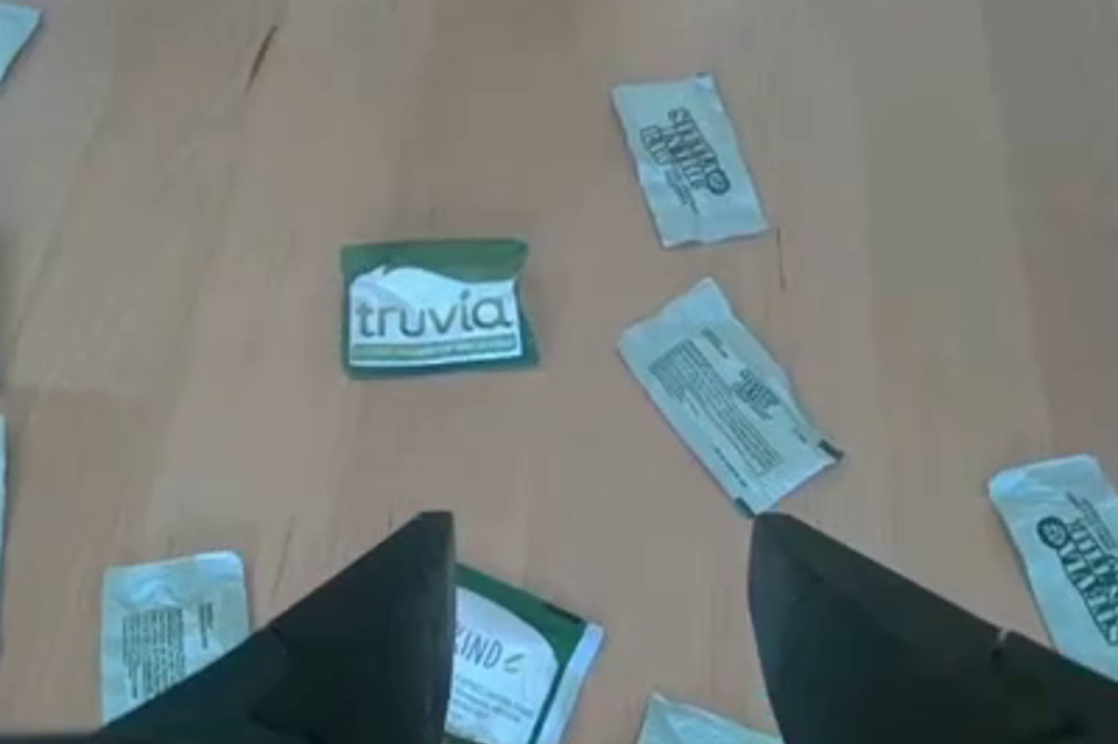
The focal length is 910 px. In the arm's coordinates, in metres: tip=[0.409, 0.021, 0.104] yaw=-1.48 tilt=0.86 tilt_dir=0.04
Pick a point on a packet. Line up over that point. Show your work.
Packet: at (518, 672)
Where the gripper would land: (525, 728)
Offset right in the image ≈ -0.002 m
Offset up in the image ≈ 0.012 m
Image right, in the arm's axes = (cos(yaw), sin(yaw)) = (cos(-1.48), sin(-1.48)) = (0.091, -0.996)
Image up, in the arm's axes = (-sin(yaw), cos(yaw)) = (0.996, 0.091)
Move = offset right * image right + offset up * image up = -0.002 * (0.091, -0.996) + 0.012 * (0.996, 0.091) = (0.012, 0.003) m
New position = tip + move = (0.409, 0.021) + (0.012, 0.003) = (0.421, 0.024) m
Distance to move = sqrt(0.012^2 + 0.003^2) = 0.012 m
Lined up before the move (within 0.02 m)? 0.012 < 0.02, so yes
